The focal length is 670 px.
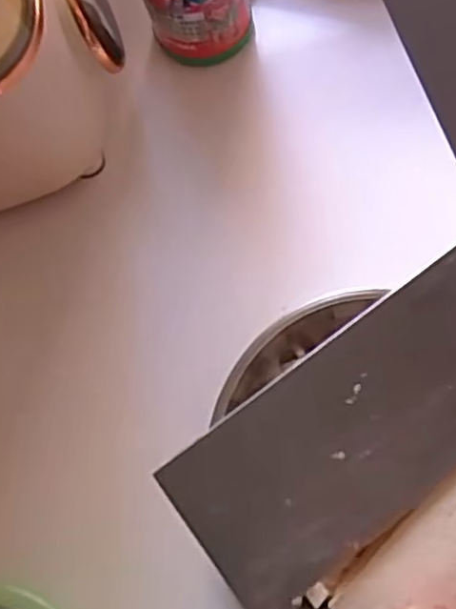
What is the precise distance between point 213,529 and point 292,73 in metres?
0.429

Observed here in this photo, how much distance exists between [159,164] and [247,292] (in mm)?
176

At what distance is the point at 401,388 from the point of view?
0.912 ft

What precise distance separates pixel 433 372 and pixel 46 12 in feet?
1.106

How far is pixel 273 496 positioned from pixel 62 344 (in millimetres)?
513

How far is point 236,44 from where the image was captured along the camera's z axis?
1.782 ft

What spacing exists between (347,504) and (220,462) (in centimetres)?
5.5

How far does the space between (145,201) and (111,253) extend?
6.8 cm

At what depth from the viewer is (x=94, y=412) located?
2.546ft

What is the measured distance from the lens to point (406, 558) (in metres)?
0.291

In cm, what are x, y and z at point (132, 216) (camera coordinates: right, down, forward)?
(-9.5, -9.4, 70.1)

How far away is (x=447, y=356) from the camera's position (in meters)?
0.282

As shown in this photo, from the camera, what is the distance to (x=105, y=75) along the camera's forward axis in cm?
49.2

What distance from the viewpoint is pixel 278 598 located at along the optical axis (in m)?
0.282

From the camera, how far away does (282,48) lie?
1.839 feet

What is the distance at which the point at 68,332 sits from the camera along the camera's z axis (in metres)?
0.749

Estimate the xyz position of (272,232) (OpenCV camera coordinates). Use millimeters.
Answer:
(49, -80, 714)

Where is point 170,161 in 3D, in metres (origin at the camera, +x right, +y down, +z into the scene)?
(-0.055, -0.144, 0.664)
